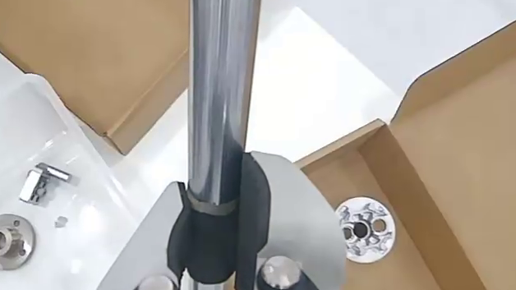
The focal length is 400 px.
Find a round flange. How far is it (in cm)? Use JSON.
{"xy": [6, 237], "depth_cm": 37.8}
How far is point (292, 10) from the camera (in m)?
0.454
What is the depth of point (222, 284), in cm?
13.1
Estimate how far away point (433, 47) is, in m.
1.086
